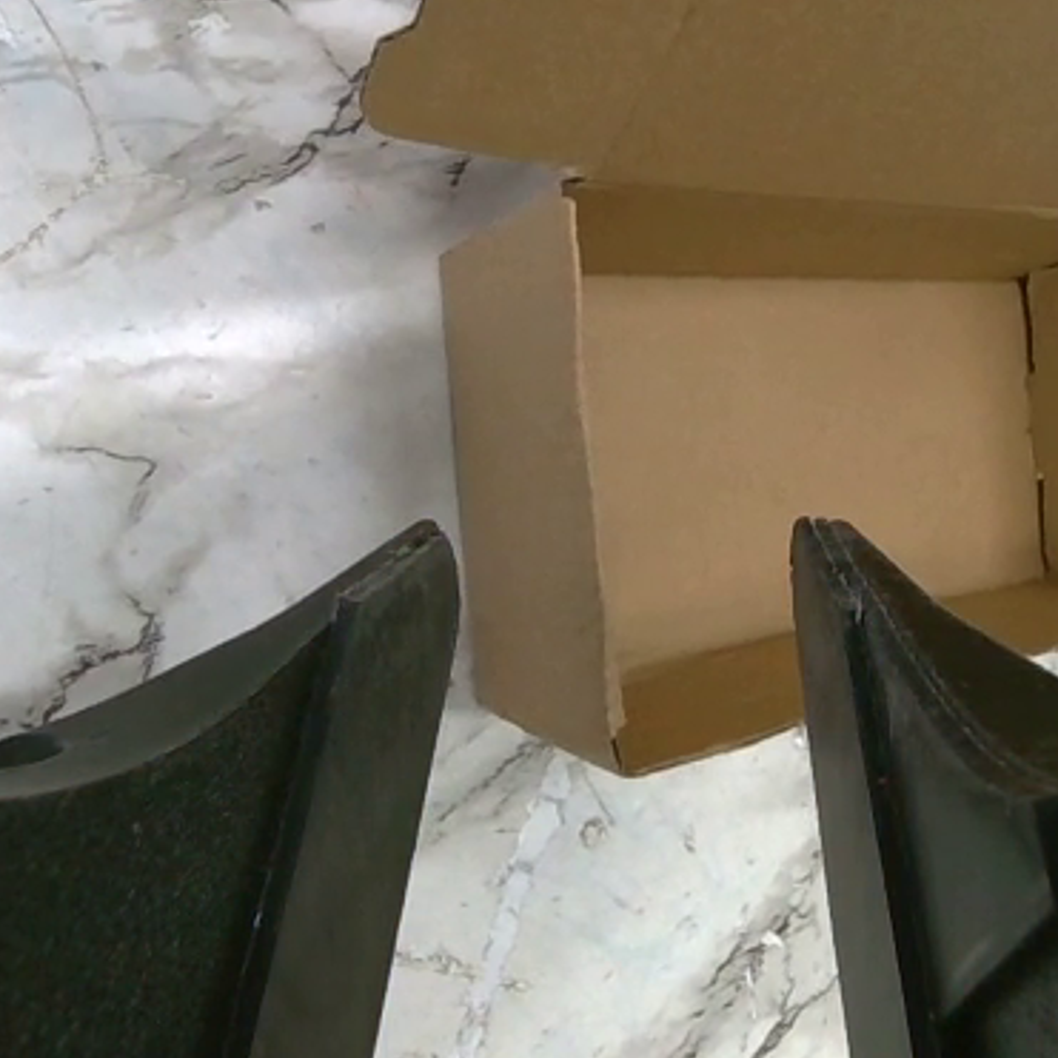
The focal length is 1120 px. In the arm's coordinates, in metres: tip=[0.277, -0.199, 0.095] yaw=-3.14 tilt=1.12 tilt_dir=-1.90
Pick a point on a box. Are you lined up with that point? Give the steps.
Box: pixel (879, 27)
Where the gripper would land, going straight down: (403, 553)
Gap right in the picture ≈ 0.041 m
Gap up in the picture ≈ 0.081 m
Picture right, in the arm's axes = (cos(yaw), sin(yaw)) = (cos(-3.14), sin(-3.14)) = (-1.000, -0.002)
Picture up, in the arm's axes = (-sin(yaw), cos(yaw)) = (0.002, -1.000)
Move = gap right × picture right + gap up × picture up = 0.041 × (-1.000, -0.002) + 0.081 × (0.002, -1.000) = (-0.041, -0.081) m
New position = tip + move = (0.277, -0.199) + (-0.041, -0.081) = (0.236, -0.280) m
Length of the move = √((-0.041)² + (-0.081)²) = 0.091 m
Lined up (within 0.02 m)? 0.091 ≥ 0.02, so no
